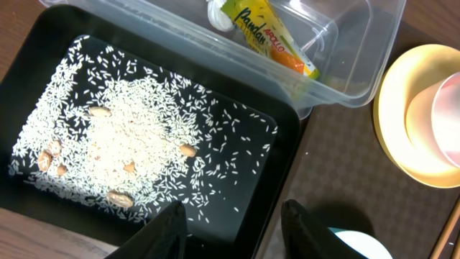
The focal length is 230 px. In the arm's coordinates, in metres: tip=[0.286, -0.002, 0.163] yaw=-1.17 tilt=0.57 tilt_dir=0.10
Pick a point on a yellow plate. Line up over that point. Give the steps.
Yellow plate: pixel (428, 63)
Where the gripper would land: (202, 173)
Offset right in the image ≈ 0.301 m
Offset up in the image ≈ 0.144 m
Image right, in the arm's axes = (cos(yaw), sin(yaw)) = (cos(-1.17), sin(-1.17)) = (0.390, -0.921)
Image up, in the arm's axes = (-sin(yaw), cos(yaw)) = (0.921, 0.390)
Move = offset right · image right + offset up · image up = 0.301 · (0.390, -0.921) + 0.144 · (0.921, 0.390) = (0.250, -0.221) m
Goal = tip + move = (0.286, -0.002) + (0.250, -0.221) = (0.536, -0.223) m
Length of the move = √(0.250² + (-0.221)²) = 0.334 m
Lined up to begin with (within 0.02 m)? 0.334 ≥ 0.02, so no
